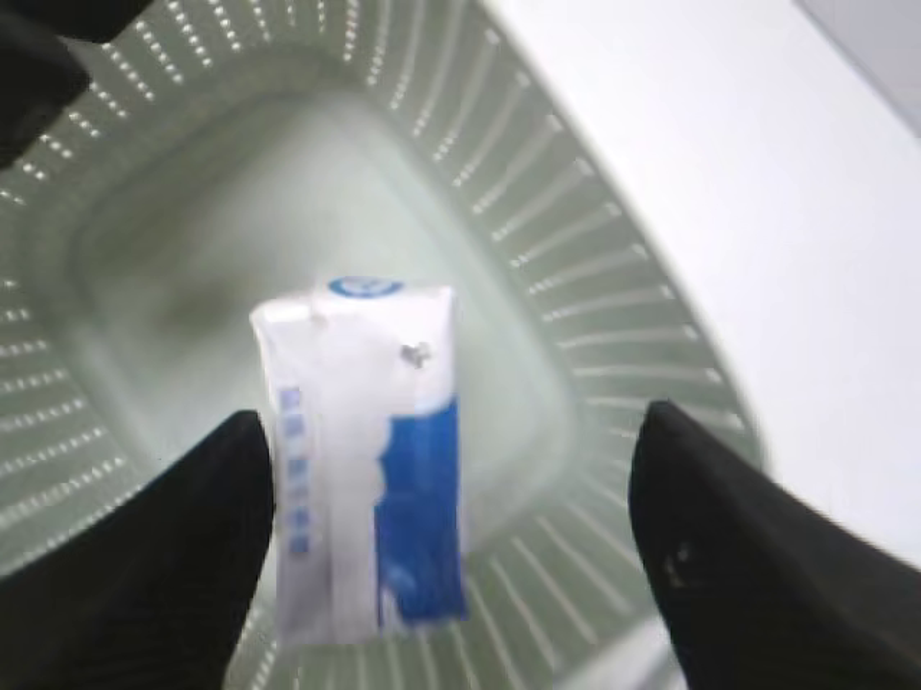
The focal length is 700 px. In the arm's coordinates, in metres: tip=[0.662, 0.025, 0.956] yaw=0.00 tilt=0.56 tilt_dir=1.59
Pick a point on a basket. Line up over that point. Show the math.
Basket: pixel (605, 331)
Where the gripper would land: (456, 434)
Offset right in the picture ~ 0.059 m
Offset up in the picture ~ 0.040 m
Picture right, in the arm's axes = (cos(yaw), sin(yaw)) = (cos(0.00), sin(0.00)) = (1.000, 0.000)
Picture up, in the arm's axes = (-sin(yaw), cos(yaw)) = (0.000, 1.000)
Move = offset right * picture right + offset up * picture up = 0.059 * (1.000, 0.000) + 0.040 * (0.000, 1.000) = (0.059, 0.040) m
New position = tip + move = (0.662, 0.025) + (0.059, 0.040) = (0.721, 0.065) m
Distance to move = sqrt(0.059**2 + 0.040**2) = 0.071 m
Lined up to begin with (within 0.02 m)? 0.071 >= 0.02, so no
